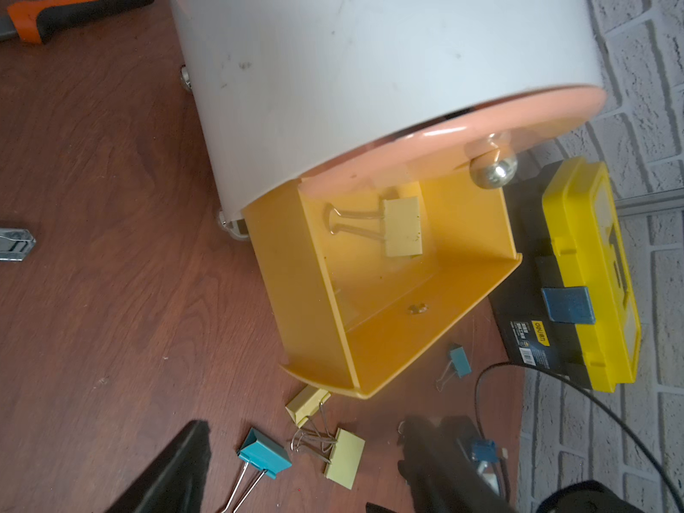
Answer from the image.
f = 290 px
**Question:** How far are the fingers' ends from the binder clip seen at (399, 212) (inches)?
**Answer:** ~7.9 inches

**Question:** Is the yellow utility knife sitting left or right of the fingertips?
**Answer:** Left

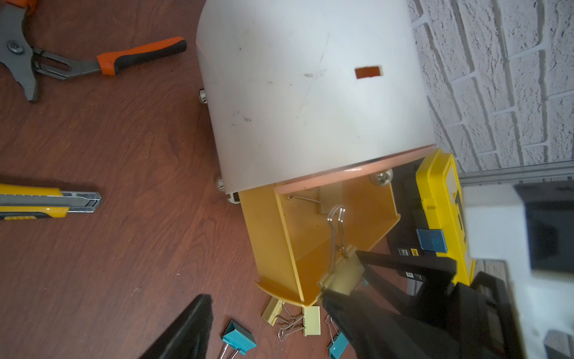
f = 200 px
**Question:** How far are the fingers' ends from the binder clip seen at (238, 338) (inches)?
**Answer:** ~10.8 inches

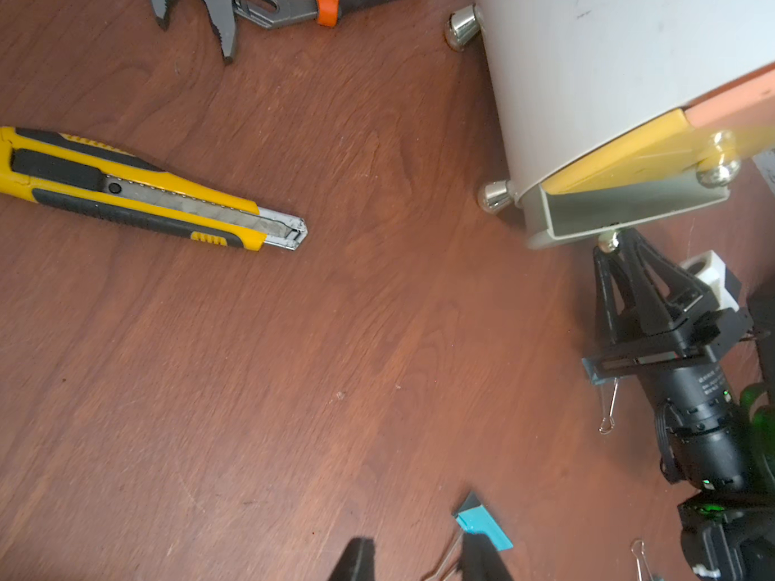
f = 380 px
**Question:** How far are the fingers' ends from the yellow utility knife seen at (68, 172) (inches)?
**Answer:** ~9.4 inches

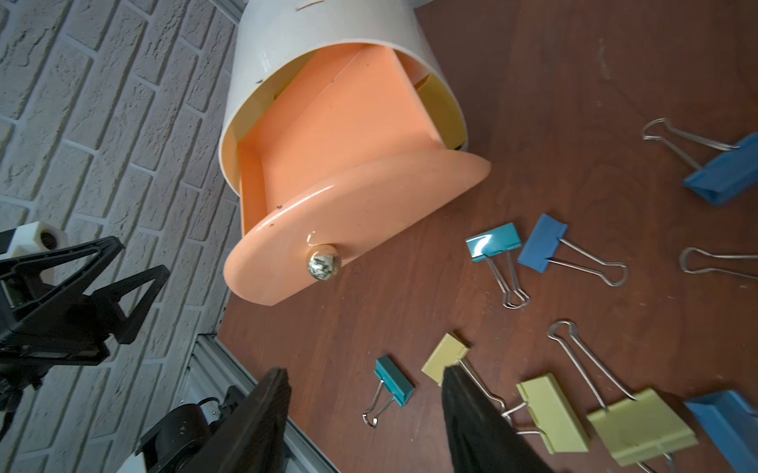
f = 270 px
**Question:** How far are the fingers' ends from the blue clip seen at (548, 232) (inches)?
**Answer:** ~9.9 inches

